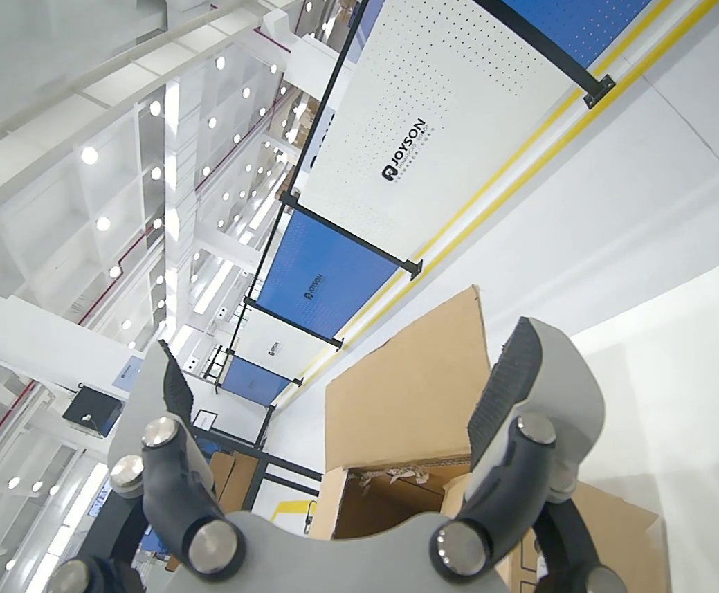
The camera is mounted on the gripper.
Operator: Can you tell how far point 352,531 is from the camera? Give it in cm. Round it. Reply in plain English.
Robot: Along the camera's viewing axis, point 352,531 is 37 cm out.
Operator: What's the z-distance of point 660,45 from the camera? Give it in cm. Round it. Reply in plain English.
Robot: The photo places point 660,45 at a depth of 130 cm.
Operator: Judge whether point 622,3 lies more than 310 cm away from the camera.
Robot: no
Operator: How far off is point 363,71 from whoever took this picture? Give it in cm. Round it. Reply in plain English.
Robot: Seen from the camera, point 363,71 lies at a depth of 172 cm.
